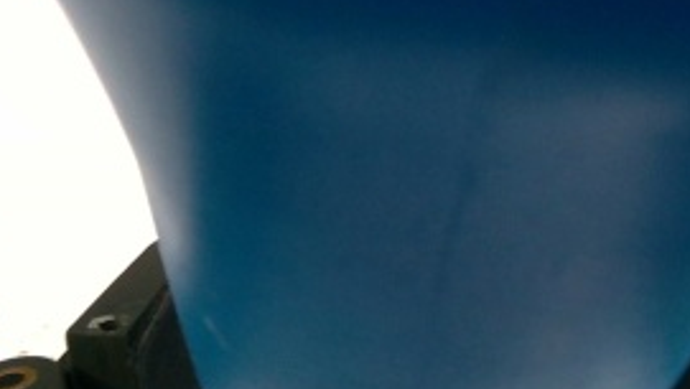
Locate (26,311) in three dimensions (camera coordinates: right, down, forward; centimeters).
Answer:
(-10.6, 3.9, 18.1)

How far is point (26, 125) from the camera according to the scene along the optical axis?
0.249m

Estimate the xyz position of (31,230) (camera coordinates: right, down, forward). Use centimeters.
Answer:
(-11.7, 1.4, 20.7)

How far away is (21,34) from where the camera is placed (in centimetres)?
30.4

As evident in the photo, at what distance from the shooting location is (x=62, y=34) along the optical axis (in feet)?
0.997

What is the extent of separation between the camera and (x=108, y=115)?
10.00 inches

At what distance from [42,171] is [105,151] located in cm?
2.6

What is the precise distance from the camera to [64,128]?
248 mm

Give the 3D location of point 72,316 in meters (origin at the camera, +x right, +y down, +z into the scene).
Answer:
(-0.090, 0.040, 0.180)

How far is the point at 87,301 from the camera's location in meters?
0.184

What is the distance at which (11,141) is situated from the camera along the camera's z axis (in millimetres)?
242

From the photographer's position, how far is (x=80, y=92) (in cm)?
26.6

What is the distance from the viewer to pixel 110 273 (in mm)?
192
